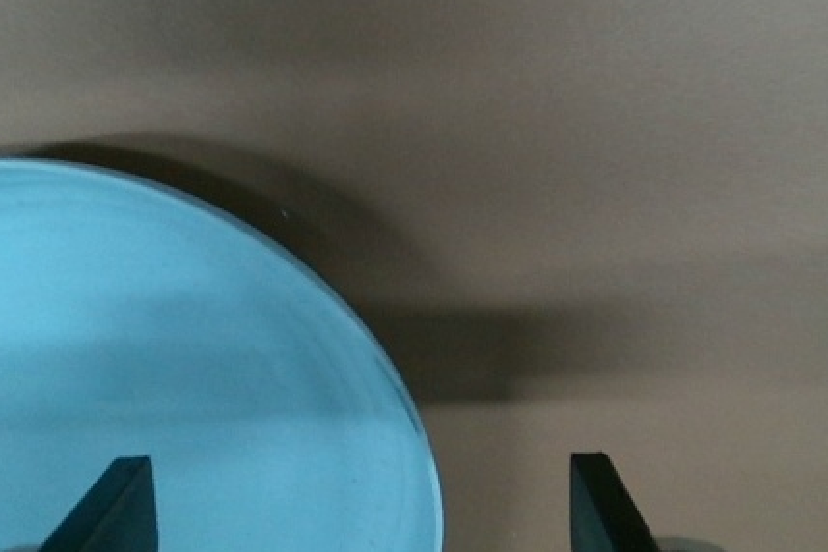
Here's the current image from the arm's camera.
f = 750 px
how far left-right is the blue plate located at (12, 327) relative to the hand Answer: 4.1 in to the left
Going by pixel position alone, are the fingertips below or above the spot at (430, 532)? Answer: above
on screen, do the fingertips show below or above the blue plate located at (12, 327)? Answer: below
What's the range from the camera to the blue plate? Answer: 8.4 in
